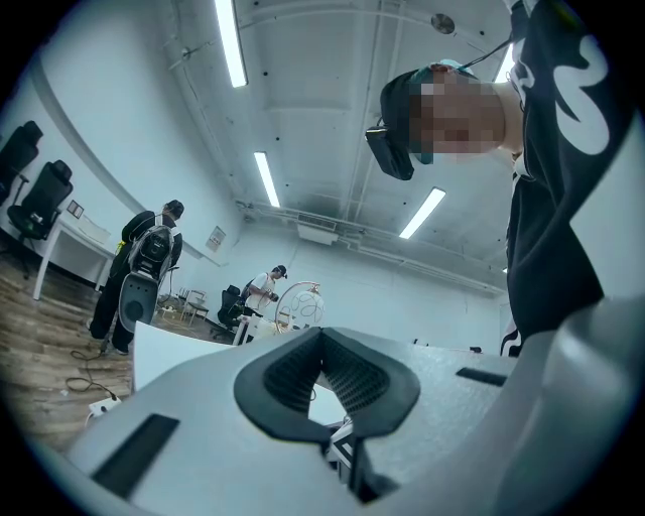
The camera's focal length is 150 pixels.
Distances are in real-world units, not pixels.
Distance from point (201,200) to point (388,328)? 15.9 feet
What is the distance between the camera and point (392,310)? 10.6 feet
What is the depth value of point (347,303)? 10.9 feet
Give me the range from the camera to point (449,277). 10.3 feet
